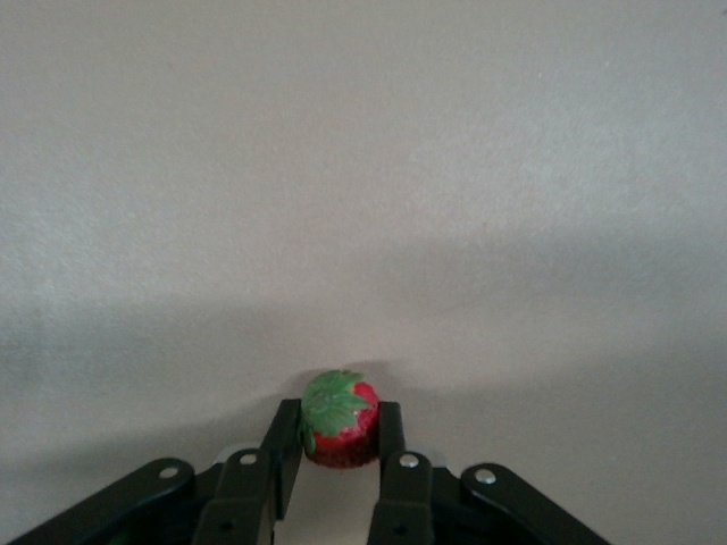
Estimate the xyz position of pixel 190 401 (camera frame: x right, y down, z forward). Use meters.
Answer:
(-0.067, 0.047, 0.166)

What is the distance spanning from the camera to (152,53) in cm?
16.0

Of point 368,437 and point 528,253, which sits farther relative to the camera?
point 528,253

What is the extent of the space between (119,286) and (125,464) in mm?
68

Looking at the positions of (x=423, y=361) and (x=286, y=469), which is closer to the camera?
(x=286, y=469)

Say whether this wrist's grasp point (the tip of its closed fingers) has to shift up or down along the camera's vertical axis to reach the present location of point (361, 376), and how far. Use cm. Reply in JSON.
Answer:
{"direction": "up", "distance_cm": 2.7}

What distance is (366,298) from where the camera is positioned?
0.17 metres

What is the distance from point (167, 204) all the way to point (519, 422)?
159 millimetres

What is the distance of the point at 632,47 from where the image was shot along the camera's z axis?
17.1cm

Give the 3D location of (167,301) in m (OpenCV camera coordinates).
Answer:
(-0.074, 0.009, 0.164)

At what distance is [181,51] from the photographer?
160mm

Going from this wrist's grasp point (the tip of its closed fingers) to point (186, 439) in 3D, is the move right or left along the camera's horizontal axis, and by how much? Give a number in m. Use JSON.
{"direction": "left", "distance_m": 0.058}

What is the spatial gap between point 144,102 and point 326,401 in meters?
0.13

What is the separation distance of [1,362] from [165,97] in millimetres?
115

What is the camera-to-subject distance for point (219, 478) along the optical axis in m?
0.12

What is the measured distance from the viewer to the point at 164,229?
0.16m

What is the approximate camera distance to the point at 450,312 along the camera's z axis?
0.17 metres

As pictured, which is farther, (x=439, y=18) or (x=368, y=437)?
(x=439, y=18)

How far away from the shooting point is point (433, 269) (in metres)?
0.17

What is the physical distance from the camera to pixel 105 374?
0.536 feet

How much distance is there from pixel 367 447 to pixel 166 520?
62mm

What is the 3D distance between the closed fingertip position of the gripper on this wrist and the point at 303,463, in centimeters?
1.8

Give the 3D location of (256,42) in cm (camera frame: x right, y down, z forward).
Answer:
(-4.1, -8.7, 16.2)

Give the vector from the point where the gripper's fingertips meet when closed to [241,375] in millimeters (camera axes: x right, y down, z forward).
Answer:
(-37, -25, 2)

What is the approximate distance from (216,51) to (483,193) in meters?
0.11
